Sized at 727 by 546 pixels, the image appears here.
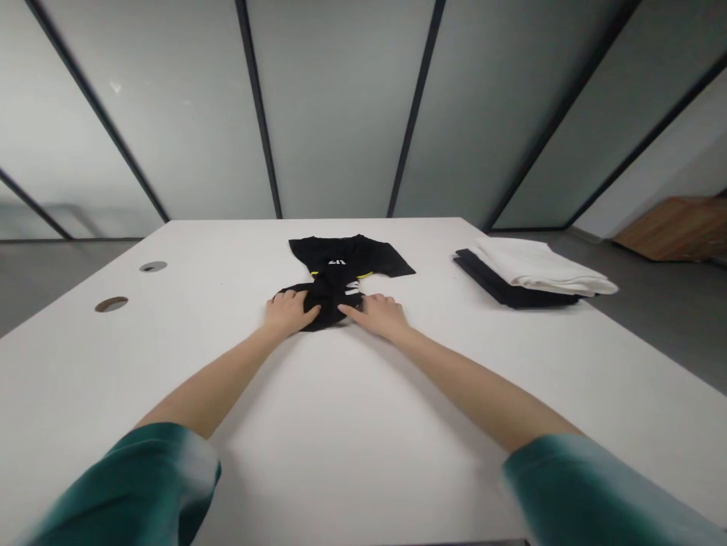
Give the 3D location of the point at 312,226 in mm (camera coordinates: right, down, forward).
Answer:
(-199, -237, 888)

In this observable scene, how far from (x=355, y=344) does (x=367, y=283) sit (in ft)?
0.717

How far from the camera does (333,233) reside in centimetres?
83.7

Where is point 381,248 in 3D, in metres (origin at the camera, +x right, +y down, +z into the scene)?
(0.051, -0.103, 0.745)

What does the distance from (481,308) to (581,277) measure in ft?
0.622

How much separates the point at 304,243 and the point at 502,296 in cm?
56.6

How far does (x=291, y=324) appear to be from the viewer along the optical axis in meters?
0.411

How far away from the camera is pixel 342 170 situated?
6.112 ft

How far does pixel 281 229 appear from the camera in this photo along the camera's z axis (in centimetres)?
84.2

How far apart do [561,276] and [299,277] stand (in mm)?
556

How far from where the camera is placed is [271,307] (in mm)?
447

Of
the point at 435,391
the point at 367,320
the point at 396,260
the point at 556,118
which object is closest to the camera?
the point at 435,391

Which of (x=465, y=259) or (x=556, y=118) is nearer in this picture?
(x=465, y=259)

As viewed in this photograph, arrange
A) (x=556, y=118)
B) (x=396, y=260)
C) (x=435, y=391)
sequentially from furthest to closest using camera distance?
(x=556, y=118) → (x=396, y=260) → (x=435, y=391)

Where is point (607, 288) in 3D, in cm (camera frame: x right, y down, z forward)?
(46.0, 3.8, 53.0)

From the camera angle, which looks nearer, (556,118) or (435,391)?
(435,391)

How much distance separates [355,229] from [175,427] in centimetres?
80.1

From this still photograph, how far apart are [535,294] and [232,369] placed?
0.655 metres

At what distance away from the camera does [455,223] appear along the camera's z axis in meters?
1.033

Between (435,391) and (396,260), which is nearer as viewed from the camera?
(435,391)

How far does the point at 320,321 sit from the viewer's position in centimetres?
46.5

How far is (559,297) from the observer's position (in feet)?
2.001

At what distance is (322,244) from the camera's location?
29.30 inches
